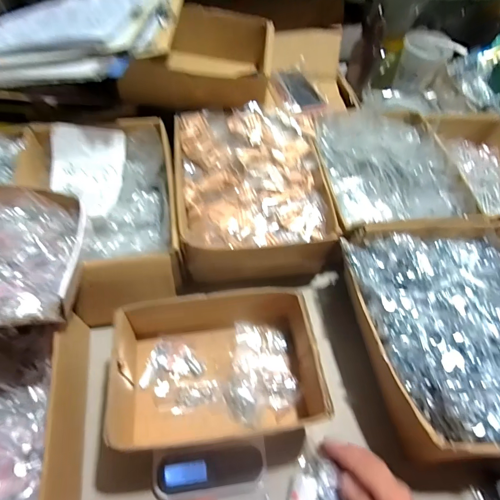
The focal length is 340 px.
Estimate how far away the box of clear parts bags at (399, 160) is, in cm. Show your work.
Edges: (317, 121), (482, 212)
Actual span ≈ 36.5 cm
Apparent span = √((482 − 317)² + (212 − 121)²) = 188 px
Distance = focal length × actual span ÷ apparent span = 340 × 36.5 ÷ 188 = 66.0 cm
